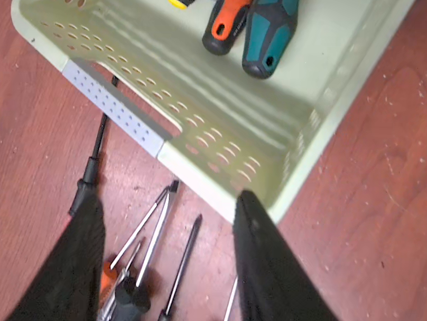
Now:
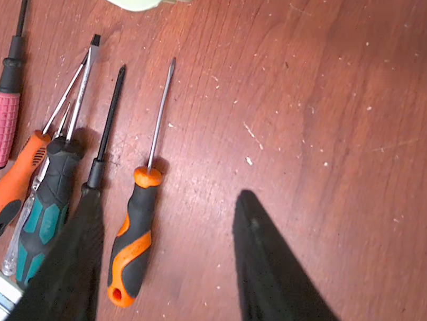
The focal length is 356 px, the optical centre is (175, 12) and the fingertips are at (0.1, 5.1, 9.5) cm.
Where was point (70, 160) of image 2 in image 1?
[137, 312]
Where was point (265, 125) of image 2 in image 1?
out of view
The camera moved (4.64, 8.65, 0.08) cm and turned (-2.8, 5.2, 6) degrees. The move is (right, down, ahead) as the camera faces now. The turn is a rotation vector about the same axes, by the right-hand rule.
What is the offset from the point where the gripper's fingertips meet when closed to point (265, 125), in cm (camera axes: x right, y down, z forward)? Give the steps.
Match in image 1: out of view, so can't triangulate
Depth ≈ 23.4 cm
Right of the camera ≈ 5.9 cm
Down from the camera ≈ 6.9 cm
Offset = (right, down, depth) − fingertips = (5.9, 6.9, 23.4) − (0.1, 5.1, 9.5) = (5.8, 1.8, 13.9) cm
If I closed now, would that point be between the fingertips? no
